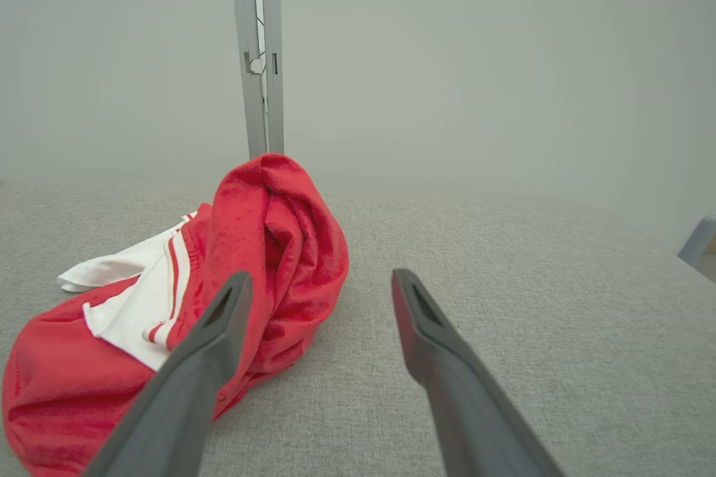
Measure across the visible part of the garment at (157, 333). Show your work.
True span ≈ 20.5 cm
Edge pixels: (5, 427), (337, 224)
Apparent span = √((337 − 5)² + (427 − 224)²) = 389 px
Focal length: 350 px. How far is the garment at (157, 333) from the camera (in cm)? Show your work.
Distance from the camera = focal length × true span ÷ apparent span = 350 × 20.5 ÷ 389 = 18.4 cm
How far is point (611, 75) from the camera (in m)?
0.61
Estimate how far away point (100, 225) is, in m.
0.35
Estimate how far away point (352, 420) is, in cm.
19.1
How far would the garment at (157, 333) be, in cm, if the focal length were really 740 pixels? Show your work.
Distance from the camera = focal length × true span ÷ apparent span = 740 × 20.5 ÷ 389 = 39.0 cm
